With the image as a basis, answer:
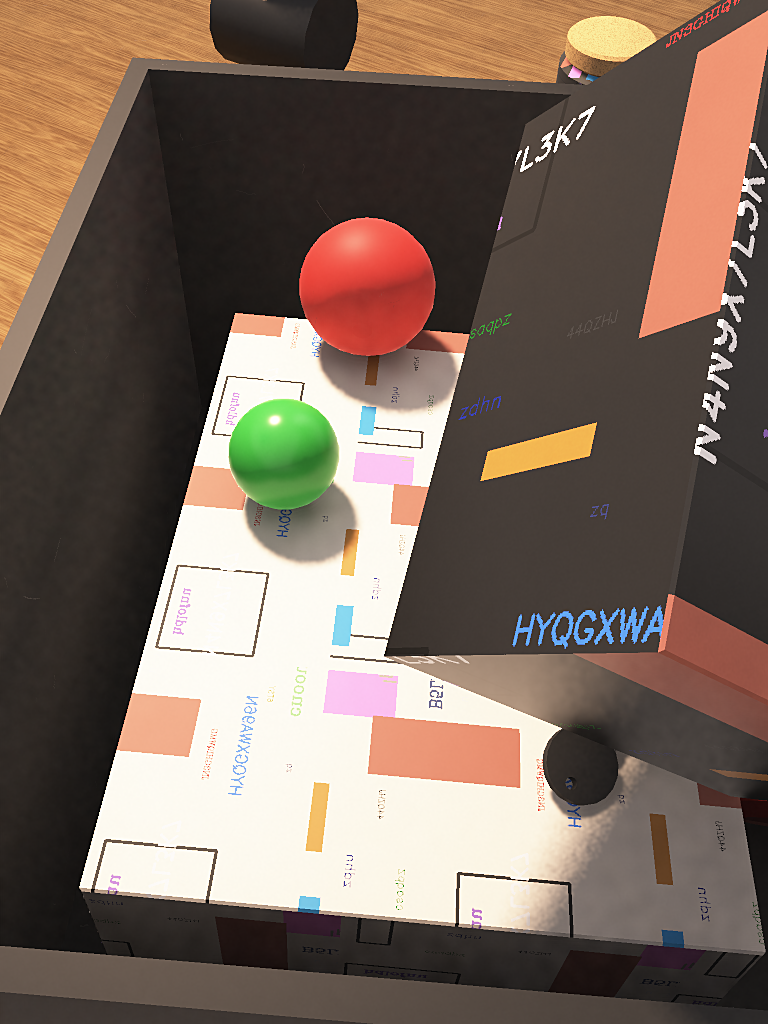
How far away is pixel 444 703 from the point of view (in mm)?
357

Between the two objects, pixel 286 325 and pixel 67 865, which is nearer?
pixel 67 865

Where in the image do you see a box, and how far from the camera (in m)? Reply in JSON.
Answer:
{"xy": [370, 758], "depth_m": 0.341}

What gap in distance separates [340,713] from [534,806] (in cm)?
7.1

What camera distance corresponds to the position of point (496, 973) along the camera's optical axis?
0.335 m

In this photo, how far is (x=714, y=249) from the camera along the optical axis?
228 mm

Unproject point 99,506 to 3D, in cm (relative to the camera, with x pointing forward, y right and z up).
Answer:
(44.8, -12.2, 0.2)

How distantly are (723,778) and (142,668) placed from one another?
0.193 m

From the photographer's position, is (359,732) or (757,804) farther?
(757,804)

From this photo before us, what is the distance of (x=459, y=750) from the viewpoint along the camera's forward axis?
1.133 feet

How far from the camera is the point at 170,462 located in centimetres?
57.1

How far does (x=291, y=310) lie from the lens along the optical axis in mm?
577

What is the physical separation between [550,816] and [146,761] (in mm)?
131

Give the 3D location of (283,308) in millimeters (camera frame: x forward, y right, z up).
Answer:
(576, -56, 113)

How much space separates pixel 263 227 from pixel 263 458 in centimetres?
20.0

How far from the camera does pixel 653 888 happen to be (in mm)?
318

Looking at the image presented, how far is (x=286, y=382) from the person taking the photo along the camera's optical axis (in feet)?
1.514

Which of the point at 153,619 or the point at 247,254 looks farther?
the point at 247,254
